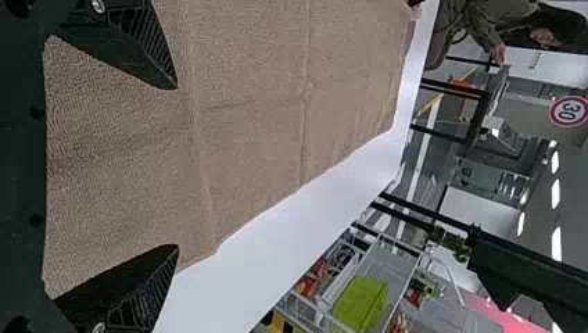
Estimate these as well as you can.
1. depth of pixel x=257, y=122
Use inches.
14.5
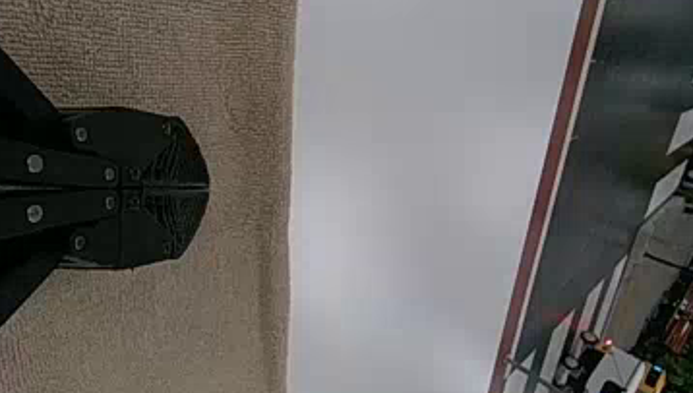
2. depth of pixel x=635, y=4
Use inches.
113.2
